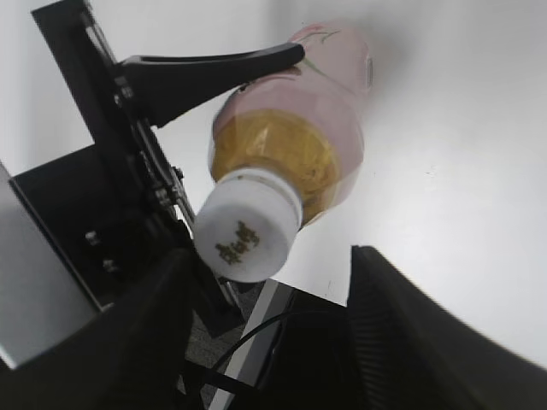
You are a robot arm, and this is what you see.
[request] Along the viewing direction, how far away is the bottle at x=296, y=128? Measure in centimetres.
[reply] 13.7 cm
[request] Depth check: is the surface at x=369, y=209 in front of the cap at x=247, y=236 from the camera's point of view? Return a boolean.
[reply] False
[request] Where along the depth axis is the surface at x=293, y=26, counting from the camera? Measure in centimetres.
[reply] 32.2 cm
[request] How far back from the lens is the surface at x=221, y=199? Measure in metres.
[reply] 0.115 m
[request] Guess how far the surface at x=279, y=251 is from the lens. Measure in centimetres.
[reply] 11.3 cm
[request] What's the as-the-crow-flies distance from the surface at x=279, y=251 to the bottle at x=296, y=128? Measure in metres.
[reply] 0.044 m
